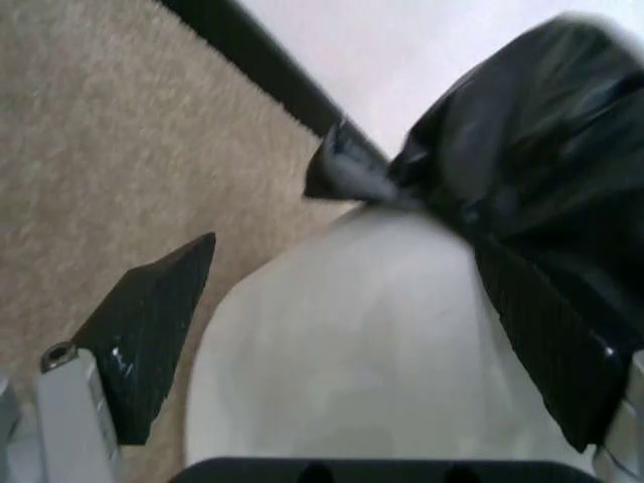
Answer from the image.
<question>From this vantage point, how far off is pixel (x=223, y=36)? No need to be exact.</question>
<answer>36 centimetres</answer>
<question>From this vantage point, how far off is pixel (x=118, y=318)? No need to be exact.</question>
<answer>8 centimetres</answer>
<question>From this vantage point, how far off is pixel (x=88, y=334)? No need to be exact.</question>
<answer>7 centimetres</answer>
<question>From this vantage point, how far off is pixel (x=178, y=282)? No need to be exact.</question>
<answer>10 centimetres</answer>
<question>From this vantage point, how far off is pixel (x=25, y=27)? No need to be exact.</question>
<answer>22 centimetres</answer>
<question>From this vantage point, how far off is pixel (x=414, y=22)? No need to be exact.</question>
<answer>38 centimetres</answer>
